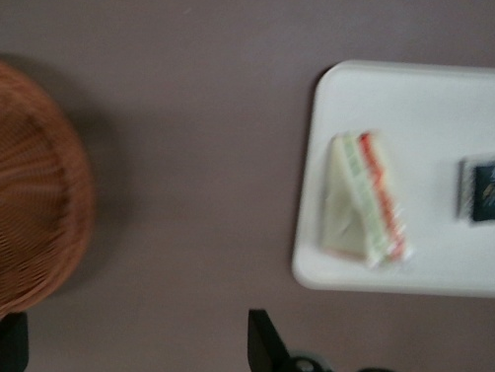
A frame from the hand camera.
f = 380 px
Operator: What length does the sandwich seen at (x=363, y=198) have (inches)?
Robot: 6.2 inches.
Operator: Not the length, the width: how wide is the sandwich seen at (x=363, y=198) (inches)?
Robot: 3.3 inches.
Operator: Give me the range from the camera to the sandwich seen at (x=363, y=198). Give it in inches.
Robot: 17.4 inches.
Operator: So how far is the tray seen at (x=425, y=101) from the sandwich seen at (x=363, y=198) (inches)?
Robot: 5.0 inches.
